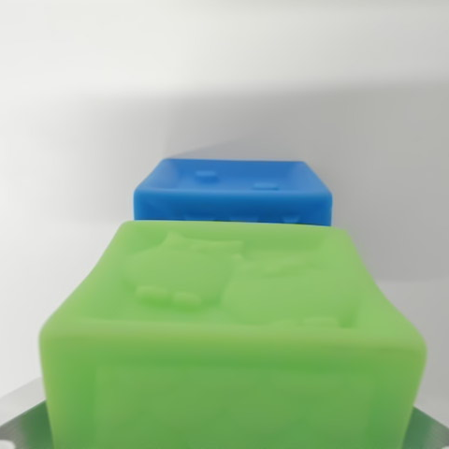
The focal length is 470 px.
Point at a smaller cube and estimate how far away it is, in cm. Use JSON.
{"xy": [233, 193], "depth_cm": 12.7}
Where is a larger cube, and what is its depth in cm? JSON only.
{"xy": [231, 346], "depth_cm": 7.0}
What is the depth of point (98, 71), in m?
0.167
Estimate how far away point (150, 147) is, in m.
0.174
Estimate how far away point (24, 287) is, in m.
0.191
